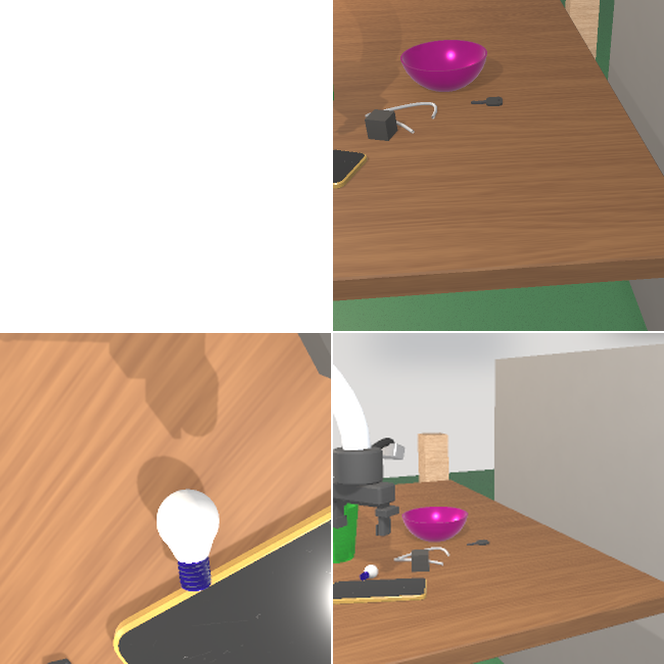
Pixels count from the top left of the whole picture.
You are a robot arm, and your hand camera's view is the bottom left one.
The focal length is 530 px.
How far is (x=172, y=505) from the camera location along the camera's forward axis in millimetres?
182

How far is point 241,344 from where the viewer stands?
0.593ft

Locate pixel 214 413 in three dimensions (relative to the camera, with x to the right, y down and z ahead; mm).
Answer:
(18, -30, 189)

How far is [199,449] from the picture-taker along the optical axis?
193 mm

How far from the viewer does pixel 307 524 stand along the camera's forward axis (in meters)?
0.195

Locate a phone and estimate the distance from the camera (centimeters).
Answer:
(317, 603), 20.4 centimeters

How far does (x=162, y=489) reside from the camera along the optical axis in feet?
0.649

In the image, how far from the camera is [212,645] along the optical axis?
0.210m

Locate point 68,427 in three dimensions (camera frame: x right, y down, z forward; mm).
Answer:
(-35, -25, 191)

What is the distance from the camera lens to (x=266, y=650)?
8.30 inches

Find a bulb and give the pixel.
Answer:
[189, 535]

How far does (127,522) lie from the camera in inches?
7.97
